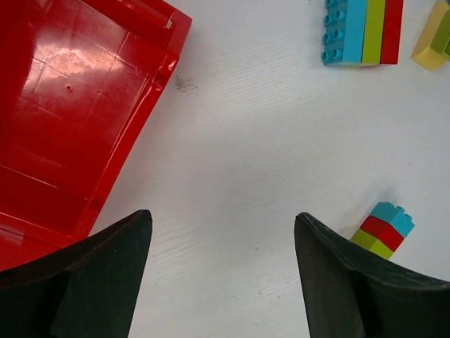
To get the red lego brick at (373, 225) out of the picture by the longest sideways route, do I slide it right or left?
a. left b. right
a.
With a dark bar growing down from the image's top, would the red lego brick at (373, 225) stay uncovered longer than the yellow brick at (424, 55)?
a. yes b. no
a.
